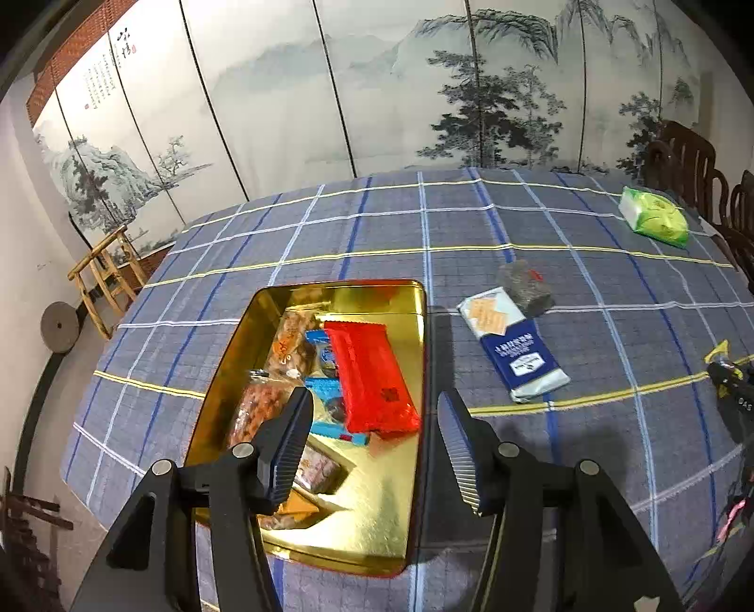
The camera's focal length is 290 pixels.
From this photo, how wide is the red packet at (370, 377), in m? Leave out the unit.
0.06
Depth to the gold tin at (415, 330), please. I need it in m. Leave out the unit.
0.30
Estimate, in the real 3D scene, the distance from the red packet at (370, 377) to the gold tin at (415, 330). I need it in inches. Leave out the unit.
3
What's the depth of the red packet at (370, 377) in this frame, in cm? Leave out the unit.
25
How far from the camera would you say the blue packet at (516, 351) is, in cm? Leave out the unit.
25
